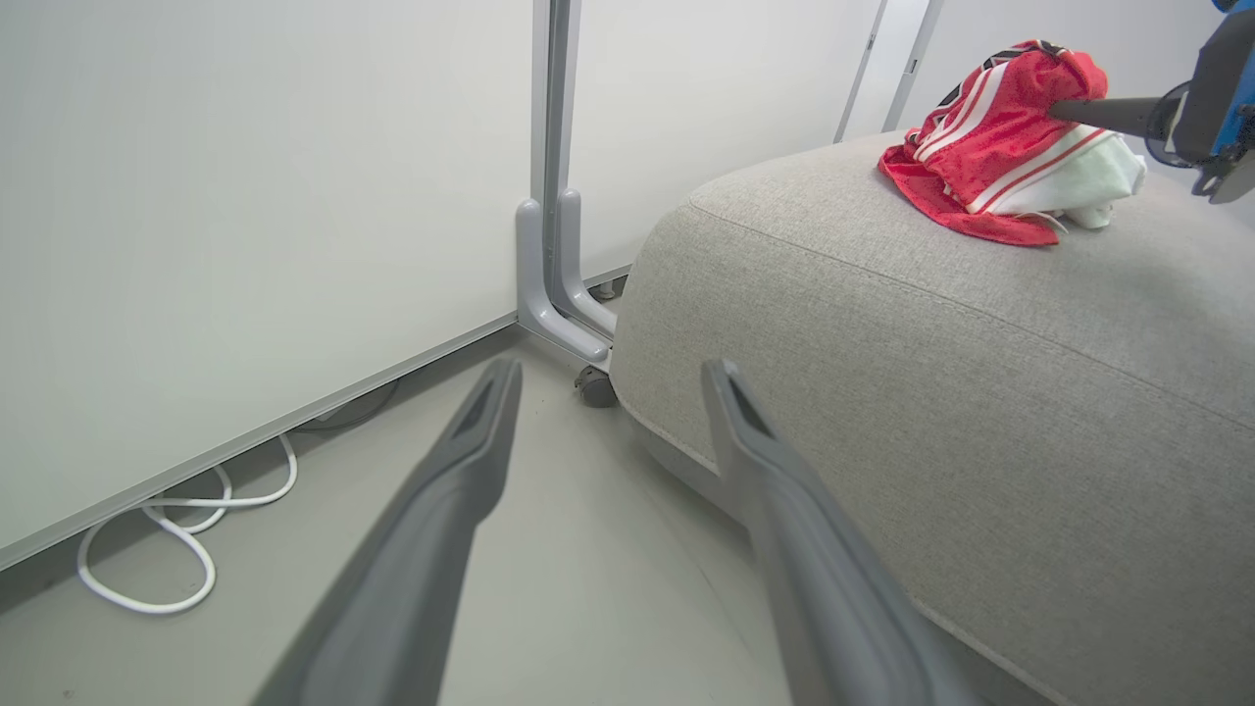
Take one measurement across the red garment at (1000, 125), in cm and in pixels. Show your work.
Physical size ≈ 14.6 cm
Edges: (956, 230), (1036, 40)
Size in pixels = √((1036 - 956)² + (230 - 40)²) = 206 px
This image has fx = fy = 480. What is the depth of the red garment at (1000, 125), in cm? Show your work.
Depth = focal length × physical size / size in pixels = 480 × 14.6 / 206 = 34.0 cm
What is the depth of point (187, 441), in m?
0.426
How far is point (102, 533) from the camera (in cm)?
43.9
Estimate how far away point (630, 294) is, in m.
0.466
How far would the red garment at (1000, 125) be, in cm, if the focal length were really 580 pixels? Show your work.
Depth = focal length × physical size / size in pixels = 580 × 14.6 / 206 = 41.1 cm
